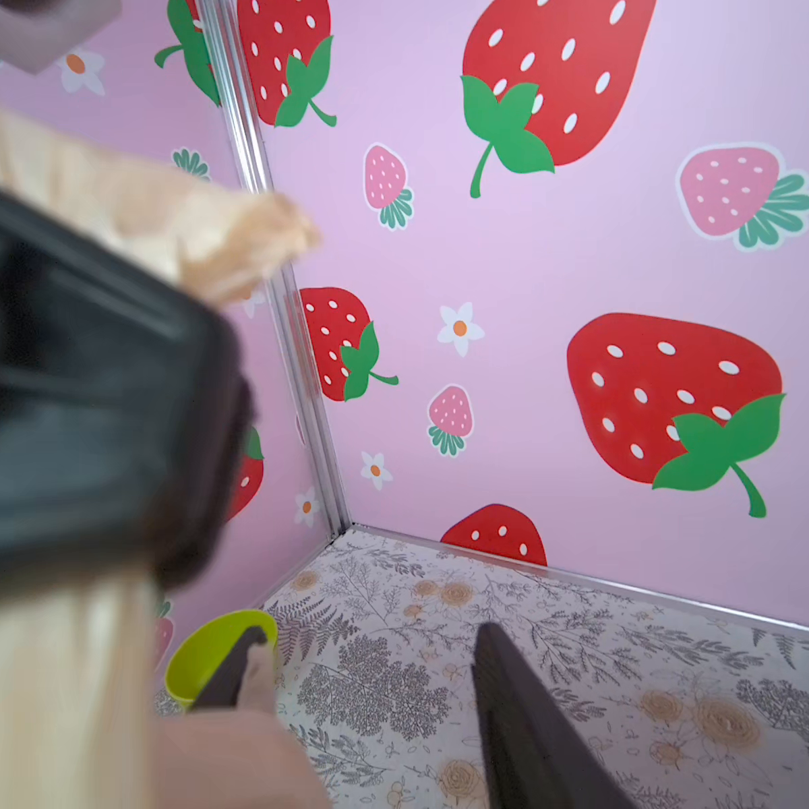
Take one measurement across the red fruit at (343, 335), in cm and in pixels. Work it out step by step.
Actual size ≈ 15.7 cm
Opposite edges: (328, 288), (363, 393)
Size in pixels = √((363 - 328)² + (393 - 288)²) = 111 px
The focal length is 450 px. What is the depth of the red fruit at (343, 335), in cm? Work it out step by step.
Depth = focal length × actual size / size in pixels = 450 × 15.7 / 111 = 63.6 cm
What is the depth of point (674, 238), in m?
0.408
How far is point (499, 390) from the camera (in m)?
0.557
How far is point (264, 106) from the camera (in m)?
0.645
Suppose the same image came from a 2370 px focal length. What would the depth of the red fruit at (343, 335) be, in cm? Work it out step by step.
Depth = focal length × actual size / size in pixels = 2370 × 15.7 / 111 = 335.2 cm
